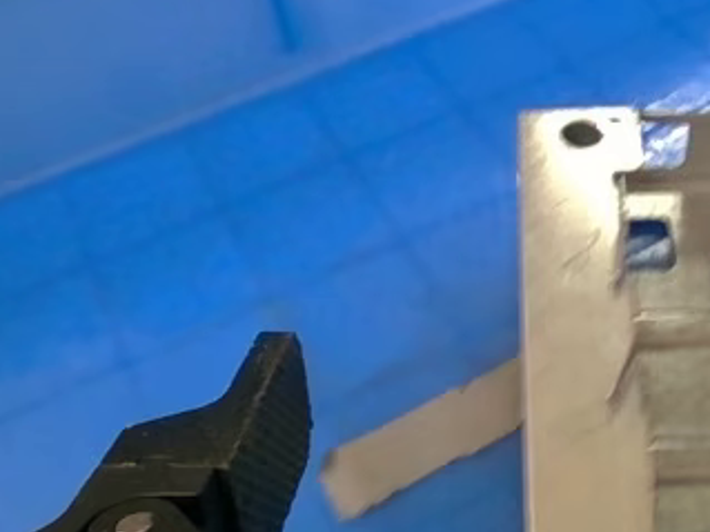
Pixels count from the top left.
So how far away from us is the point at (270,194) in this picture? 15.0 inches
I need the actual distance from the point at (268,21) to the grey tape scraps at (419,439), not the on-screen one. 7.6 inches
Is it the point at (426,428) or the point at (268,21) that's closer to the camera? the point at (426,428)
the depth at the grey tape scraps at (419,439)? 11.5 inches
Report the point-to-point distance between the point at (107,301) and the point at (34,194). 2.9 inches
How far is the point at (107,301) from where the picture was taken? 14.1 inches
